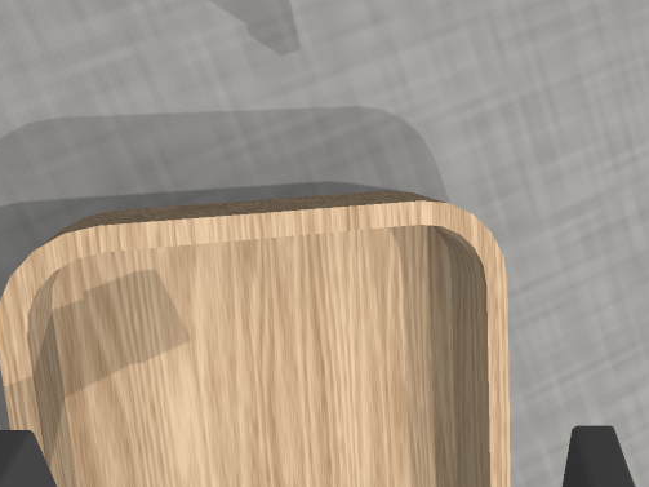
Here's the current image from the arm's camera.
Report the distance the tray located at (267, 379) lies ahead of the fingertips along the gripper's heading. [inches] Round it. 3 inches more.
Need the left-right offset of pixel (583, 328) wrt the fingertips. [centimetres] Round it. 9 centimetres right, approximately.
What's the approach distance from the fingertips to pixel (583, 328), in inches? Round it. About 5 inches, forward only.
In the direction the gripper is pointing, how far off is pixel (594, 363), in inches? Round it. About 4 inches, forward only.
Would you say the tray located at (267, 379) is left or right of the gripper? Left, I think.
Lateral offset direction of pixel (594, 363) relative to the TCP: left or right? Right for pixel (594, 363).
